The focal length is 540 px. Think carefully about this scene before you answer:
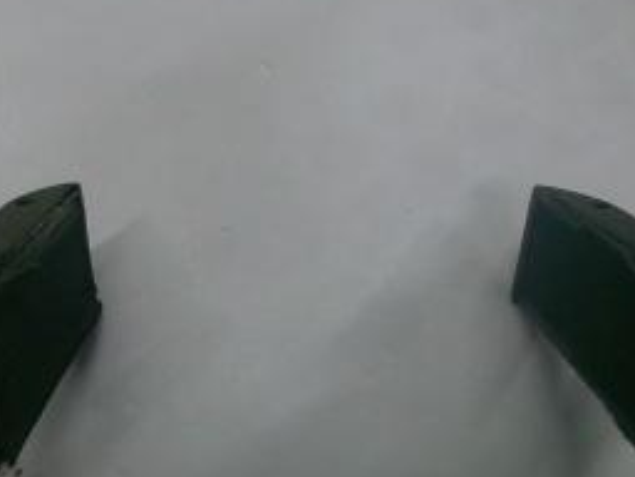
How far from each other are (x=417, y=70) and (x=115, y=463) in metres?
0.103

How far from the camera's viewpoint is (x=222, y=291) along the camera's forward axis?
10.1 centimetres

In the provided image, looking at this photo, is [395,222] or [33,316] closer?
[33,316]

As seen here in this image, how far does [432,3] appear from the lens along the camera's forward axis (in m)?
0.136

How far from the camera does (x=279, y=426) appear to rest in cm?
9.3

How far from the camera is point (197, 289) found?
0.101 m

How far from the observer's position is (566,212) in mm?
83

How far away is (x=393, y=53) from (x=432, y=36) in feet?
0.038

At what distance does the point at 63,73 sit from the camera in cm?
11.8

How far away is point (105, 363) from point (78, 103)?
2.31 inches

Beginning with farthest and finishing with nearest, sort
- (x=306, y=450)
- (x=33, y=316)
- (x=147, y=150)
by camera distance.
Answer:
(x=147, y=150) > (x=306, y=450) > (x=33, y=316)

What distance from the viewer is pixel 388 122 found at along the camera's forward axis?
12.0cm

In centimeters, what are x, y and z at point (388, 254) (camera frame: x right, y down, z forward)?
(1.4, 0.3, 10.7)

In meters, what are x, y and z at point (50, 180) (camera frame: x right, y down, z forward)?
(-0.055, -0.012, 0.107)

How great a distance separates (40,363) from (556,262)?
77mm

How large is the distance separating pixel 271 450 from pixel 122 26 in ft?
0.331

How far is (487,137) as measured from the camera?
12.1 centimetres

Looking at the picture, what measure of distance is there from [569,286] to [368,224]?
0.039 meters

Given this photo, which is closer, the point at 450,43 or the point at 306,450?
the point at 306,450

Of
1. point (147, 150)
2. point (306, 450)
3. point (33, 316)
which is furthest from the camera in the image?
point (147, 150)

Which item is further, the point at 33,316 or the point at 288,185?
the point at 288,185

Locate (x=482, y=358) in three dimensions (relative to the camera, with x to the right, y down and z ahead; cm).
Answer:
(3.0, 2.2, 10.1)

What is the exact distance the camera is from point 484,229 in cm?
11.2
